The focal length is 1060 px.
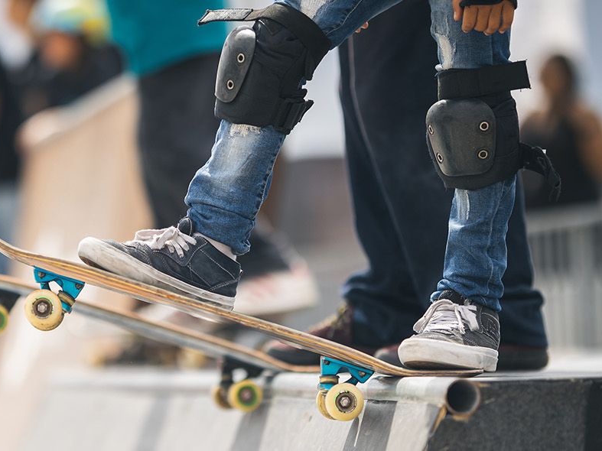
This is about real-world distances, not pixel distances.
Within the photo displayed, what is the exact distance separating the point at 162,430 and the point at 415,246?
109 centimetres

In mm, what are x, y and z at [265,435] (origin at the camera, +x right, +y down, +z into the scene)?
(-80, 463, 2337)

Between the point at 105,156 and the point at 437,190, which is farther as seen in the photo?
the point at 105,156

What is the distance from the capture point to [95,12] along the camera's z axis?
21.0 ft

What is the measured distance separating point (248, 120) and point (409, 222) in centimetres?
49

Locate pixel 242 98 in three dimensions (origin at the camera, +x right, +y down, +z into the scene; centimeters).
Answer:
(-11, -24, 198)

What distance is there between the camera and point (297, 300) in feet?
10.8

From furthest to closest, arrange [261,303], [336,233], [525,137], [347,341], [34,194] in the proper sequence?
[336,233] > [34,194] > [525,137] > [261,303] > [347,341]

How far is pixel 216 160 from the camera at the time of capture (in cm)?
201

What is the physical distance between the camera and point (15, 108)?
6.51 m

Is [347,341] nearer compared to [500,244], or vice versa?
[500,244]

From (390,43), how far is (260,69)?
1.24ft

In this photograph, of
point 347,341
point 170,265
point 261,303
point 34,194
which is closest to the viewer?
point 170,265

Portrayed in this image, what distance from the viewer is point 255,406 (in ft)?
7.96

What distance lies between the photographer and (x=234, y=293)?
80.7 inches

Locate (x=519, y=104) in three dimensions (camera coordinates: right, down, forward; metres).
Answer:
(0.42, -0.23, 2.10)

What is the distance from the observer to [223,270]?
6.60 ft

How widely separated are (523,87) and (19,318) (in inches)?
210

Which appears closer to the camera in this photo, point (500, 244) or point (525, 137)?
point (500, 244)

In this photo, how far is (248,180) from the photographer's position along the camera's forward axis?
1.99 meters

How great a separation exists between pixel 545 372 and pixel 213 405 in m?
1.06

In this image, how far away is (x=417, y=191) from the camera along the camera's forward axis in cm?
227

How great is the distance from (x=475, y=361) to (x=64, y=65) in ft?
17.1
